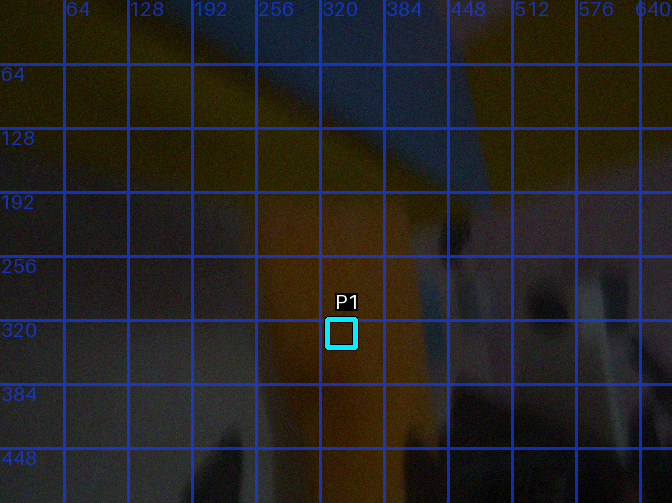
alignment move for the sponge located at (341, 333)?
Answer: right 0.3 inches and up 0.8 inches
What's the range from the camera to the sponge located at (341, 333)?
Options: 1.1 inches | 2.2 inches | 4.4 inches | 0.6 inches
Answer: 4.4 inches
